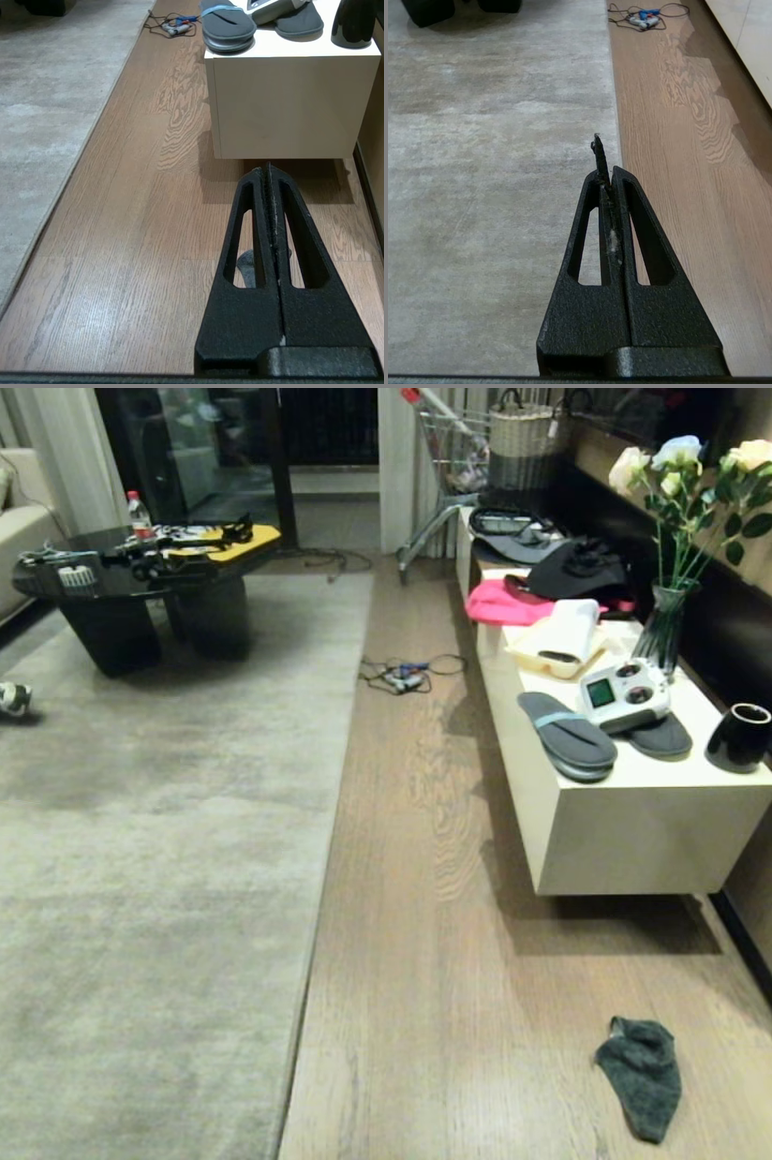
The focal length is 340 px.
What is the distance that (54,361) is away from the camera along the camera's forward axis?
0.760 metres

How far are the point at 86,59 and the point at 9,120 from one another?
0.473 m

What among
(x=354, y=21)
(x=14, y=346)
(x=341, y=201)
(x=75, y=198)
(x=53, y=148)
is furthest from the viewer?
(x=53, y=148)

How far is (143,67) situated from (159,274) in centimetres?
101.7

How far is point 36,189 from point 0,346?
0.466 meters

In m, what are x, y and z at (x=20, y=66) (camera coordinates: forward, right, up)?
(1.644, -0.763, 0.567)

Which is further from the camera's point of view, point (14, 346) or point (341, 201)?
point (341, 201)

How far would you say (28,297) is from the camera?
0.870 m

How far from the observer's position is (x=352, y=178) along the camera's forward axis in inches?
38.87

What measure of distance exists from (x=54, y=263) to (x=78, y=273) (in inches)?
3.08

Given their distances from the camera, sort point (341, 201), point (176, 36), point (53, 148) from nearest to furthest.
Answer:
point (341, 201), point (53, 148), point (176, 36)

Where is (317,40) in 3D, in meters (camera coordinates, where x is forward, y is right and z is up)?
(0.747, 0.283, 0.344)

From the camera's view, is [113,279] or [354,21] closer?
[354,21]

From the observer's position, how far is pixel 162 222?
96.8 cm

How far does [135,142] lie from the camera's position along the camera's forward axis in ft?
3.986

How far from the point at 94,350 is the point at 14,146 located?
804 mm

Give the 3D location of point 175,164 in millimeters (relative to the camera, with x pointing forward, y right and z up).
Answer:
(1119, -51, 90)

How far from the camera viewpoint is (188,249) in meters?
0.897

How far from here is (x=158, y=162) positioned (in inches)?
44.55

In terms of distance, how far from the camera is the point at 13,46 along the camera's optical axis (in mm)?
1785

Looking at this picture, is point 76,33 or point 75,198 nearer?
point 75,198

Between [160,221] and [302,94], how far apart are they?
501 millimetres

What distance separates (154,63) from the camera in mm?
1562
